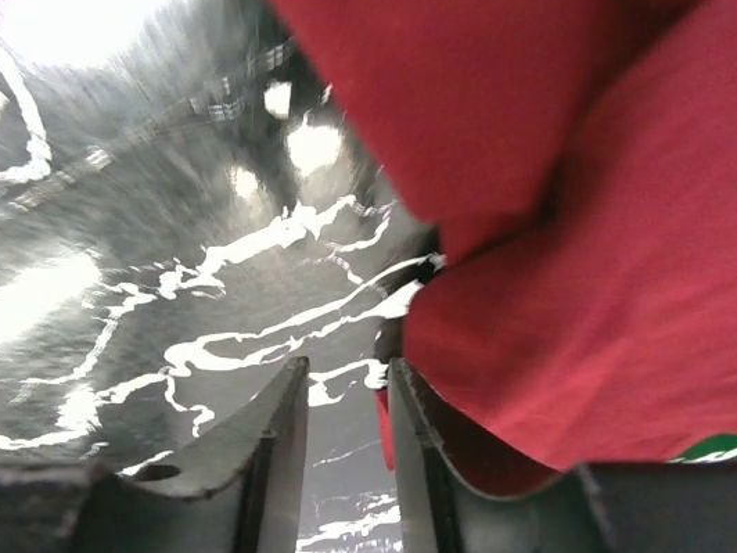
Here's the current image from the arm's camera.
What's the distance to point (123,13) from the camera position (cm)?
11.0
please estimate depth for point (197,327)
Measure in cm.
17.8
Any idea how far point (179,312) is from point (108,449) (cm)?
9.7
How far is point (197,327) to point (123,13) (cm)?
9.8
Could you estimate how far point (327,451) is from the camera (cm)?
24.7
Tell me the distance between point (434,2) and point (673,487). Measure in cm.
9.5
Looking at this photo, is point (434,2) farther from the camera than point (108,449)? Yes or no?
No
